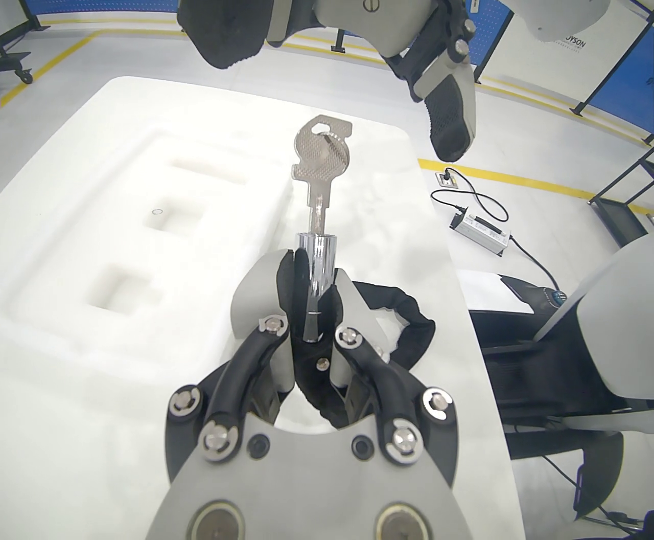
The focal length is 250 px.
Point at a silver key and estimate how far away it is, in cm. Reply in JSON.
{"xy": [323, 152], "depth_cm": 10.7}
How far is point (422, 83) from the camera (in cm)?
13.2
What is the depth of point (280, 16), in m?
0.120
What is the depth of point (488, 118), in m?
2.022
